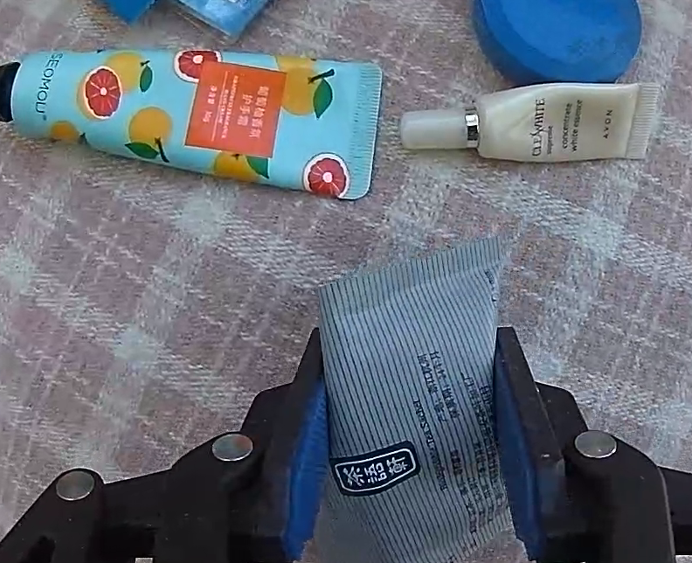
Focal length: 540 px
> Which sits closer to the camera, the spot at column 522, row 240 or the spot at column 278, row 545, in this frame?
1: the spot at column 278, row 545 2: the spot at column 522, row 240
1
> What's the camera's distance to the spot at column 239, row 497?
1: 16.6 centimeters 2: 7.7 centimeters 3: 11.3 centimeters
2
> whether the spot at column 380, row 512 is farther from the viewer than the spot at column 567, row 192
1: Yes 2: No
2
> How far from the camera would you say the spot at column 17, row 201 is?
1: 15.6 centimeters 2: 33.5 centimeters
1
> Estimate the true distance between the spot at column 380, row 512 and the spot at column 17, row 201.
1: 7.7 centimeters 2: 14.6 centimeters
2
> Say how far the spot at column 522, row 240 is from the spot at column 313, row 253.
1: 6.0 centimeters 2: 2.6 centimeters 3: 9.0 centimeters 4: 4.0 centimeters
1
